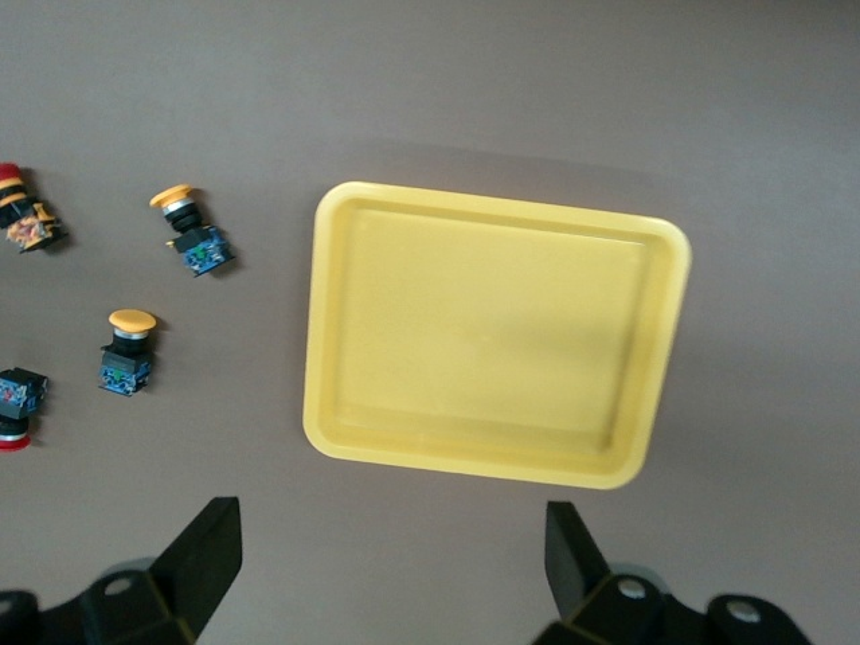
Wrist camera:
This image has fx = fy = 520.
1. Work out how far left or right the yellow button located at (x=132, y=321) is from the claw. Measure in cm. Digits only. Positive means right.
-26.8
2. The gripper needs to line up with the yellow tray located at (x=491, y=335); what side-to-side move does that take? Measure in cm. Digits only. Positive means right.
+7.0
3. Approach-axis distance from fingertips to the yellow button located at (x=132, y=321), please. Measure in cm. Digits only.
32.7
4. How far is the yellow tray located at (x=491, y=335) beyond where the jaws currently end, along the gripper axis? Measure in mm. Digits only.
343
